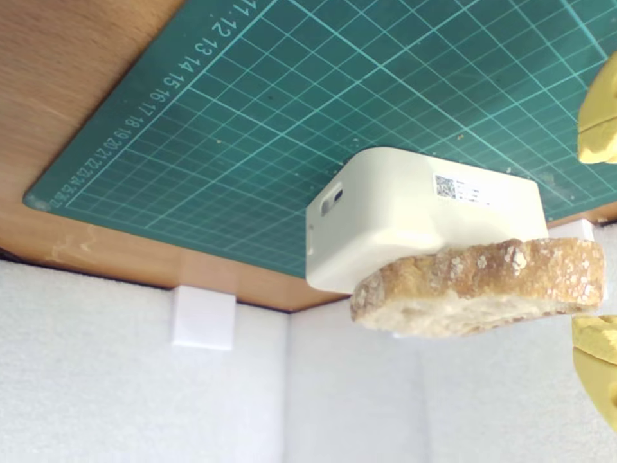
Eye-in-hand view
Need depth of pixel <49, 154> from the camera.
316 mm
How far is it from pixel <533, 95> over to pixel <418, 38>?
79 mm
Is it pixel <160, 26> or pixel <150, 387> that's farther from the camera?
pixel <150, 387>
Give the depth of pixel <418, 38> relative to the camera.
218 mm
Find out if pixel <324, 411> is farther than 1000 mm from the camera
(Y/N)
N
